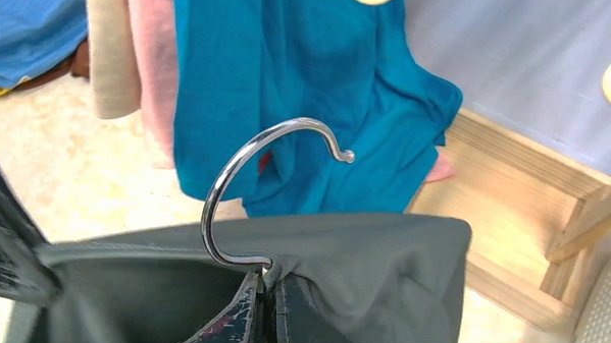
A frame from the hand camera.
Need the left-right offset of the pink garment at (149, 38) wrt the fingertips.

Should be 93 millimeters left.

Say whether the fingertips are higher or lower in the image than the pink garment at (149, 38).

In the image, the fingertips appear lower than the pink garment at (149, 38).

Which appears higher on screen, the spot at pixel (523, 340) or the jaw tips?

In the frame, the jaw tips appear higher than the spot at pixel (523, 340).

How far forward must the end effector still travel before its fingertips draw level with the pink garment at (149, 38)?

The pink garment at (149, 38) is 206 millimeters ahead.

